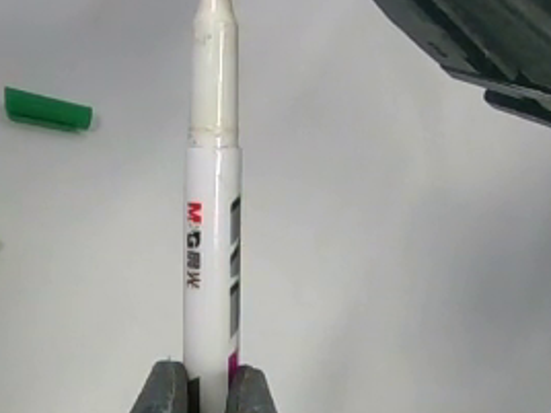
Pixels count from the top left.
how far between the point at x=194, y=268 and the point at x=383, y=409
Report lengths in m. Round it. 0.26 m
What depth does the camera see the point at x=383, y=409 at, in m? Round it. 0.38 m
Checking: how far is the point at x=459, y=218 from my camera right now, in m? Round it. 0.47 m
